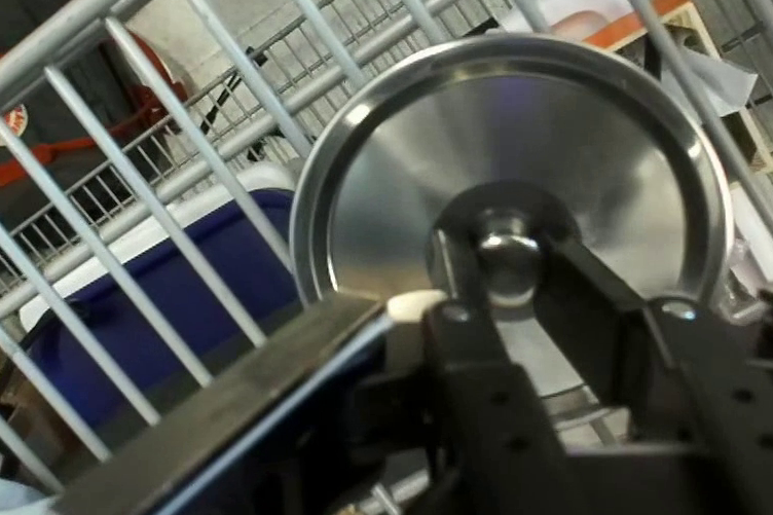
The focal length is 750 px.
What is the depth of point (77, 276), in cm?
69.0
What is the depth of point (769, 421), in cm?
9.3
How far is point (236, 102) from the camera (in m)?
0.92
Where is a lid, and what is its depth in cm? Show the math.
Pixel: (528, 111)
Endpoints: (304, 167), (719, 166)
Apparent size = sqrt((719 - 304)**2 + (167 - 166)**2) = 415 px
Actual size ~ 10.3 cm
Distance from the camera = focal length * actual size / apparent size = 750 * 10.3 / 415 = 18.6 cm
